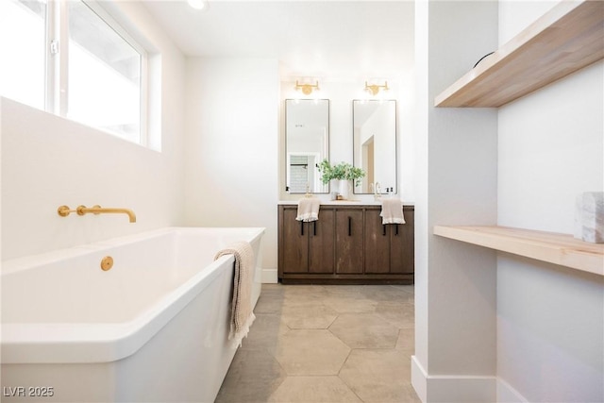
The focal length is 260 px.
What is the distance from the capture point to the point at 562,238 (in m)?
0.79

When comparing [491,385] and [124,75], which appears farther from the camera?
[124,75]

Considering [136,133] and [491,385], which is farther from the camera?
[136,133]

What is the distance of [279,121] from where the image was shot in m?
3.31

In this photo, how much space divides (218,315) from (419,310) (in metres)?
0.93

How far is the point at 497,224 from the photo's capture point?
115 centimetres

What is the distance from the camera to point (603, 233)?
641mm

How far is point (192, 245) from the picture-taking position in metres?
2.19

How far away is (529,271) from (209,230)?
2.11 meters

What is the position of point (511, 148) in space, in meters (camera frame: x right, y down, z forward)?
(0.89, -0.22, 1.09)

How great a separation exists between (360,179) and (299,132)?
3.36ft

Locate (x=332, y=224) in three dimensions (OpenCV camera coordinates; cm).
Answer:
(34, 25, 282)

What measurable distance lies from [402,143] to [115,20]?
10.4 ft

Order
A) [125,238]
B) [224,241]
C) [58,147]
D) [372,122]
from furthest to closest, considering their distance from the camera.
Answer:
[372,122] → [224,241] → [125,238] → [58,147]

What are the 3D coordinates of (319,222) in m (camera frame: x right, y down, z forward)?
(0.19, 0.23, 2.82)

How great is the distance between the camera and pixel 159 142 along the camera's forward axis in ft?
7.98

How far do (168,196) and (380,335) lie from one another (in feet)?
7.32

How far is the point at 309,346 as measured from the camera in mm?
1608

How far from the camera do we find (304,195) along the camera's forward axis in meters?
3.41

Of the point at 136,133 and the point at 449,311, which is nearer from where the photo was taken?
the point at 449,311

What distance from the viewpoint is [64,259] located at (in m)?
1.17

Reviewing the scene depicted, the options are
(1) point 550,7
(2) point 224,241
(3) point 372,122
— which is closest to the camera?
(1) point 550,7

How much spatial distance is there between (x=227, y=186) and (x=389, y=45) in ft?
7.57
